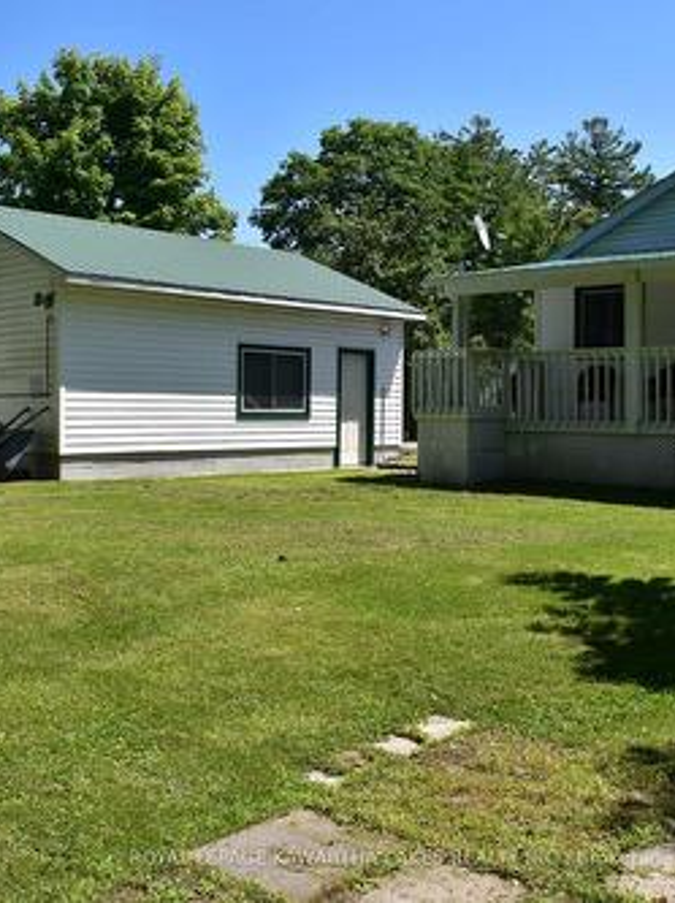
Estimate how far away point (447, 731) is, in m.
4.682
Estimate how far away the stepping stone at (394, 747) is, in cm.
446.1
